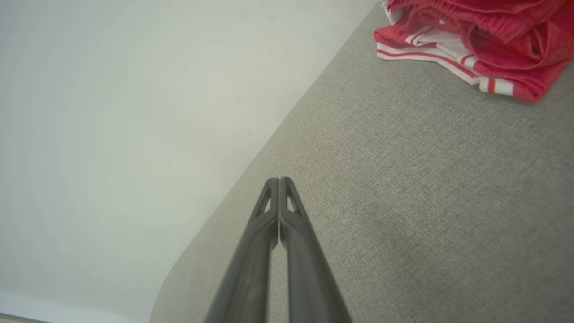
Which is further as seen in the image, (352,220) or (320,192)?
(320,192)

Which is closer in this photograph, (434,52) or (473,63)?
(473,63)

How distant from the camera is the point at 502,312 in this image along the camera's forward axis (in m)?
0.106

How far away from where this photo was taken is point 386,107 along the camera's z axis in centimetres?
23.8

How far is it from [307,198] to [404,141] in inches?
4.97

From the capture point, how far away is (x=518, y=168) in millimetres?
128

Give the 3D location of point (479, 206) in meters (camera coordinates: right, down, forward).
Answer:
(0.121, 0.018, 0.135)

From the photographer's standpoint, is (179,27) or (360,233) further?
(179,27)

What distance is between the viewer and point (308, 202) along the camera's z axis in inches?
10.56

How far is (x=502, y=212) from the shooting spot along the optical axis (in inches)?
4.90

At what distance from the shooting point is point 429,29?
7.51 inches

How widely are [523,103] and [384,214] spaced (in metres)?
0.120

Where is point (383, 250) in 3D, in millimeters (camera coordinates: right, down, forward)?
(74, 56, 169)

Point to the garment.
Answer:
[506, 40]

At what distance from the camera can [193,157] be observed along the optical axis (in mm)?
618

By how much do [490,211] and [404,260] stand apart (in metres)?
0.061

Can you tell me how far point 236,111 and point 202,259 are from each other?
372mm

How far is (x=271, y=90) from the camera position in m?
0.569
